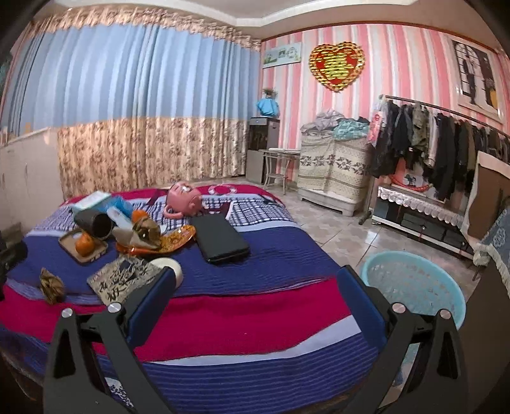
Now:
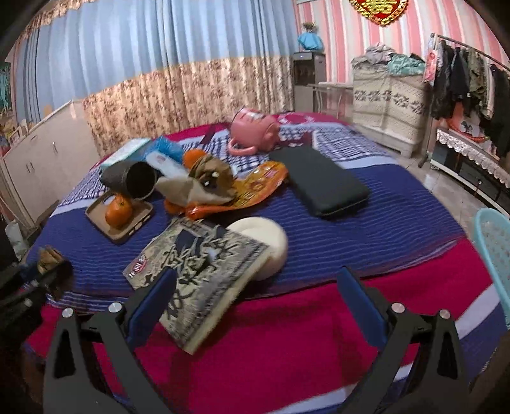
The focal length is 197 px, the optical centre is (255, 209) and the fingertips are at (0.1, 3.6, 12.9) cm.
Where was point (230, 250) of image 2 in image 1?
[147, 272]
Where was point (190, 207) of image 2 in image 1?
[130, 247]
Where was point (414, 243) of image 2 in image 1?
[278, 279]
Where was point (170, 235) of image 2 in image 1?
[117, 262]
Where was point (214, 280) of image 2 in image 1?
[136, 284]
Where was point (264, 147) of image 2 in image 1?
[189, 213]
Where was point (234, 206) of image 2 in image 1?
[157, 251]
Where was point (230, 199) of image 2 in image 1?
[156, 247]
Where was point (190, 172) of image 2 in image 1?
[133, 226]
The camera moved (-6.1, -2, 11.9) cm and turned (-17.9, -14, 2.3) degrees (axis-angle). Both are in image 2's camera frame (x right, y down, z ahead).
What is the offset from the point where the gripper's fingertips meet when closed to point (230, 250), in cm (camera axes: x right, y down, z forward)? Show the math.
Match in image 1: (147, 272)
Lens distortion: too large to triangulate
Estimated depth: about 13.8 cm
Right of the camera = (x - centre x) * depth / focal length = (230 - 255) * 13.8 / 197 = -1.8 cm
Down from the camera = (y - centre y) * depth / focal length = (250 - 209) * 13.8 / 197 = 2.9 cm
From the fingertips = (right, down, depth) - fingertips = (-1.8, 2.9, 13.8) - (0.1, 3.6, 12.9) = (-1.9, -0.7, 0.9) cm
Between the fingers? maybe
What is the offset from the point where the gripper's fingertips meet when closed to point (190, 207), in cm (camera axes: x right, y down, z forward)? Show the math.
Match in image 1: (130, 247)
Lens distortion: too large to triangulate
Estimated depth: about 17.8 cm
Right of the camera: about -6.1 cm
Down from the camera: about -0.2 cm
From the fingertips = (right, down, depth) - fingertips = (-6.1, -0.2, 17.8) - (0.1, 3.6, 12.9) = (-6.2, -3.8, 4.9) cm
Between the fingers? no
